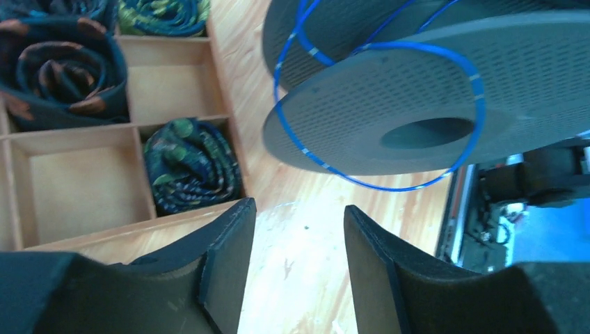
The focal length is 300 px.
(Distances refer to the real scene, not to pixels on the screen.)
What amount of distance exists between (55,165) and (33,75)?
0.251ft

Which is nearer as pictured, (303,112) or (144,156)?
(303,112)

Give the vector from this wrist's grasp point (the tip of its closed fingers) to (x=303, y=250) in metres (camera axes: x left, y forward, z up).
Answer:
(-0.005, 0.198, -0.075)

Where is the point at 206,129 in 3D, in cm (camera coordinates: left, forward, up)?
(8.8, 28.2, 3.9)

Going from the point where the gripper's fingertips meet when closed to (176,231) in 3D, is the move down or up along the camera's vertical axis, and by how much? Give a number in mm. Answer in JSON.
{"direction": "down", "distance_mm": 42}

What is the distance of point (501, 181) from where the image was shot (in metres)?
0.470

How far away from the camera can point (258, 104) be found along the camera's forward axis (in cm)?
36.7

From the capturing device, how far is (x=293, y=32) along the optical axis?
6.73 inches

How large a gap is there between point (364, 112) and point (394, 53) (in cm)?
4.2

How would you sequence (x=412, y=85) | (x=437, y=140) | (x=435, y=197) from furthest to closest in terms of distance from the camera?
(x=435, y=197) > (x=437, y=140) > (x=412, y=85)

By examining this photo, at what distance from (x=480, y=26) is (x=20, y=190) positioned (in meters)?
0.301

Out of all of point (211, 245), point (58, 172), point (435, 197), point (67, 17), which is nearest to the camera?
point (211, 245)

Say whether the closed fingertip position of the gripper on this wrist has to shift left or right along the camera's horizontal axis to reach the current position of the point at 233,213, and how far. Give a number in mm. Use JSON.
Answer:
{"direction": "left", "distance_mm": 26}

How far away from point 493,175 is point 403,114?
0.431 metres

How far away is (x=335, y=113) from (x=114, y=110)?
20.2 cm

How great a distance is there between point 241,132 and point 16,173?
197mm

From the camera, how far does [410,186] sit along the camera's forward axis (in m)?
0.446

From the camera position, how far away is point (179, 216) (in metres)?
0.253

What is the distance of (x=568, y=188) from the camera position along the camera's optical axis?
14.91 inches

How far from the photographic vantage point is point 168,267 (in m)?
0.065

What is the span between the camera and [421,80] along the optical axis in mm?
117

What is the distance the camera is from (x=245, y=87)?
0.365 m

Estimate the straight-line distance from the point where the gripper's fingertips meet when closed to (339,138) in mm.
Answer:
50

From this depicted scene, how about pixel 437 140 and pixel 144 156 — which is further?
pixel 144 156

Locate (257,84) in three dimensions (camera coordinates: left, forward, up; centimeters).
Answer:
(5.3, 37.3, 10.6)

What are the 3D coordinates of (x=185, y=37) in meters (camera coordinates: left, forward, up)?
(0.113, 0.294, 0.130)
